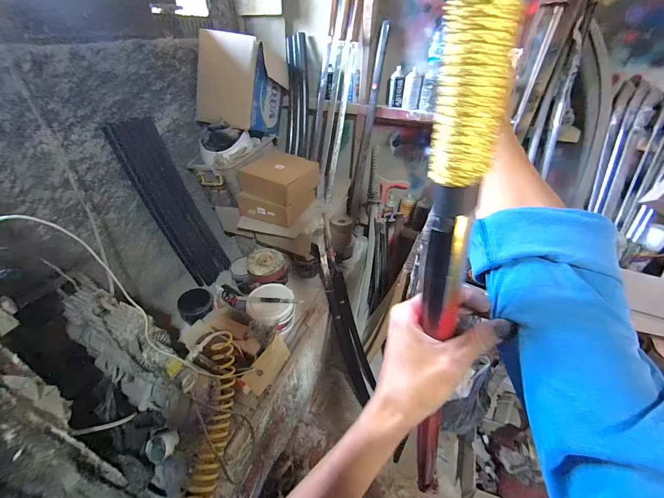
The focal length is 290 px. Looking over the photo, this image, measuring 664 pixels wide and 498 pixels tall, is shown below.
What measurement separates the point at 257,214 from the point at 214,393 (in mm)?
770

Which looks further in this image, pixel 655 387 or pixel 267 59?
pixel 267 59

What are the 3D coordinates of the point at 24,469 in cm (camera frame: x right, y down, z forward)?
(-55.1, 39.5, 51.4)

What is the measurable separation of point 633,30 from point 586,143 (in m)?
0.346

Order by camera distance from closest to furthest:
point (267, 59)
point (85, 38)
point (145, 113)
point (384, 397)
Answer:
1. point (384, 397)
2. point (85, 38)
3. point (145, 113)
4. point (267, 59)

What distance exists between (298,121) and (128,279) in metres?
1.124

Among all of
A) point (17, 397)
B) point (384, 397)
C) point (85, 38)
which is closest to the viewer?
point (384, 397)

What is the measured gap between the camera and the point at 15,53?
2.609 ft

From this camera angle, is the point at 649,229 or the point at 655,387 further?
the point at 649,229

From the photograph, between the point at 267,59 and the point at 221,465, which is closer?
the point at 221,465

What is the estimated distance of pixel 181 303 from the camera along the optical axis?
114.4 cm

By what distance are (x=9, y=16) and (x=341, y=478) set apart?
128.6cm

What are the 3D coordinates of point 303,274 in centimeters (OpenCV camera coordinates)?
(-14.5, 13.0, 148.0)

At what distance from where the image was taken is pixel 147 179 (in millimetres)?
1180

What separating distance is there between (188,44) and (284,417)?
1.658 metres

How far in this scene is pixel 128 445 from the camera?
31.06 inches

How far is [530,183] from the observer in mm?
267

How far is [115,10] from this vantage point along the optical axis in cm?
97.5

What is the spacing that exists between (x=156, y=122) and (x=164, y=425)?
1152mm

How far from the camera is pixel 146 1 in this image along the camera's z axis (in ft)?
3.461

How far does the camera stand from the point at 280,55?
146.8cm

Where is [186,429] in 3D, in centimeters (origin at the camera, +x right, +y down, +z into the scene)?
(-44.2, 54.7, 86.9)

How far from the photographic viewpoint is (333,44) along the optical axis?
126.4 centimetres
